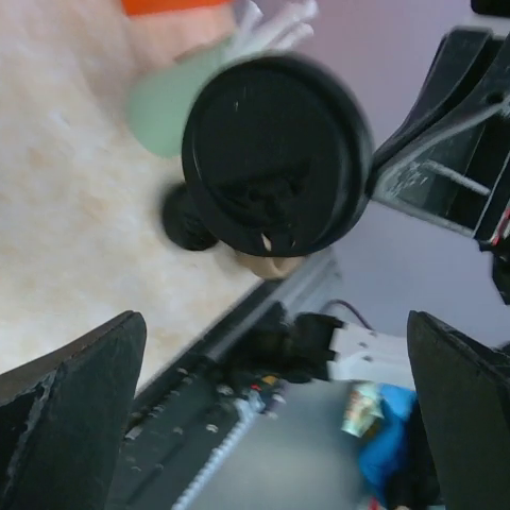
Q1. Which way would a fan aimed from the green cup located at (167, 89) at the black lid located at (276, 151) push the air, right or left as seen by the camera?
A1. Right.

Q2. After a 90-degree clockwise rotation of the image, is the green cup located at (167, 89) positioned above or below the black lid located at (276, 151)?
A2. Above.

